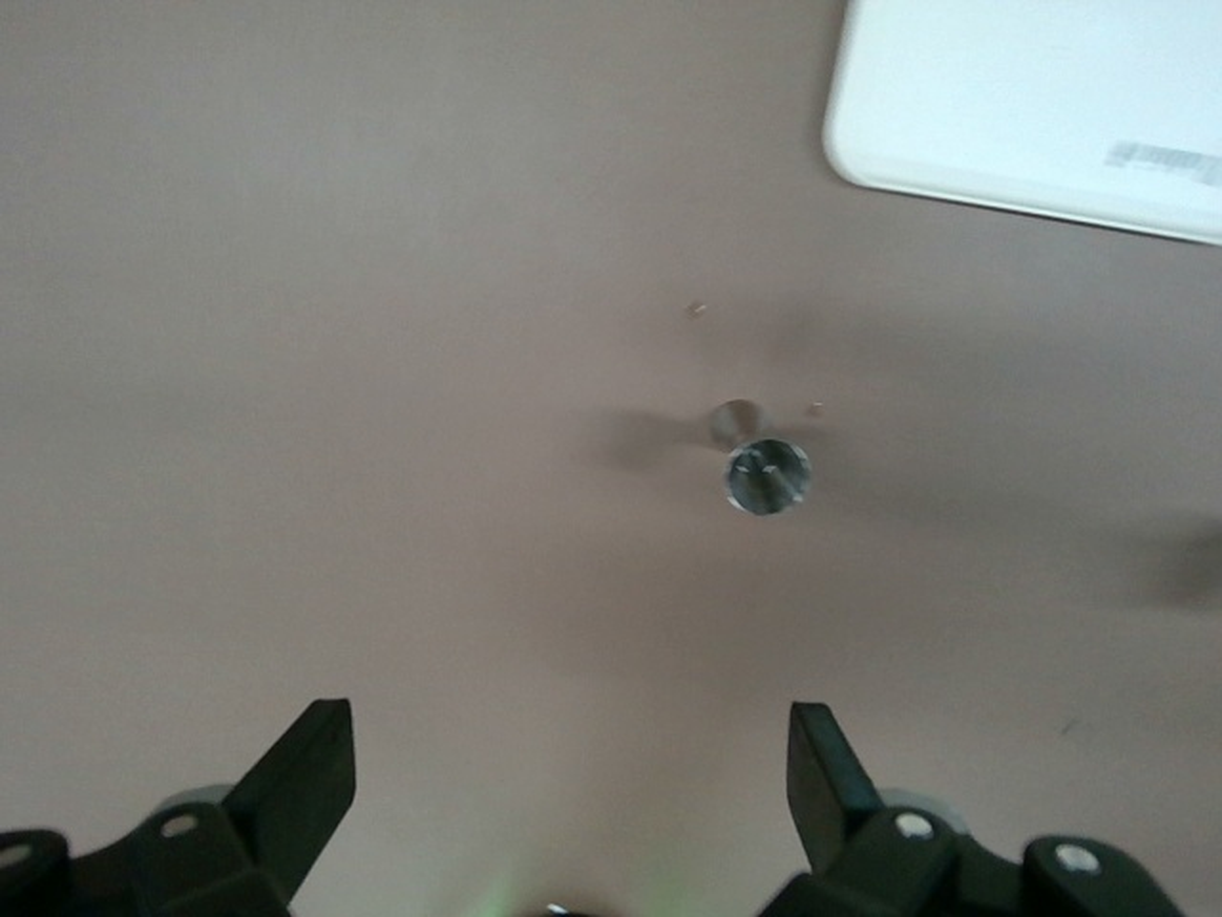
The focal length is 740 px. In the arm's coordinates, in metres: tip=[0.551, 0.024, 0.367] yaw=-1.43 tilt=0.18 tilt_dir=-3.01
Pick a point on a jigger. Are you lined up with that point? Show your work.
Jigger: pixel (764, 472)
Going straight down, the gripper lands at: (601, 413)
Offset right in the picture ≈ 0.096 m
Offset up in the picture ≈ -0.018 m
Picture right, in the arm's axes = (cos(yaw), sin(yaw)) = (cos(-1.43), sin(-1.43)) = (0.140, -0.990)
Picture up, in the arm's axes = (-sin(yaw), cos(yaw)) = (0.990, 0.140)
Move = offset right · picture right + offset up · picture up = 0.096 · (0.140, -0.990) + (-0.018) · (0.990, 0.140) = (-0.004, -0.098) m
New position = tip + move = (0.551, 0.024) + (-0.004, -0.098) = (0.547, -0.074) m
Distance to move = √((-0.004)² + (-0.098)²) = 0.098 m
Lined up (within 0.02 m)? 0.098 ≥ 0.02, so no
